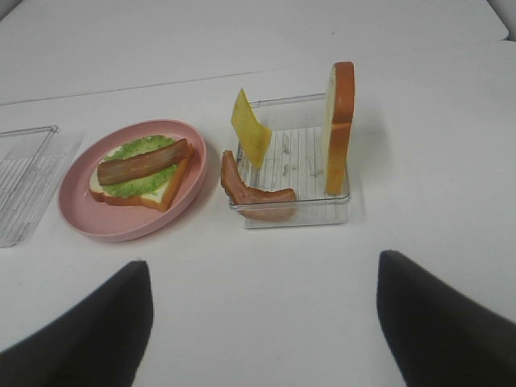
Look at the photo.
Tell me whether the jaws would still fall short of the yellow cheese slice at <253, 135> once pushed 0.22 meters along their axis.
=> Yes.
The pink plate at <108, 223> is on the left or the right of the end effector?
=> left
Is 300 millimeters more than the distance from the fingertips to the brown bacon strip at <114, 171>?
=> No.
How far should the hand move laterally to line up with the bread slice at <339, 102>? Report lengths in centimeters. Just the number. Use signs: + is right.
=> 8.8
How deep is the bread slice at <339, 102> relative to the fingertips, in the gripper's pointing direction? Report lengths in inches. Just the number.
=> 11.8
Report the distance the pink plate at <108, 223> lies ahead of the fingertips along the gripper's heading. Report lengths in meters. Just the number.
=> 0.356
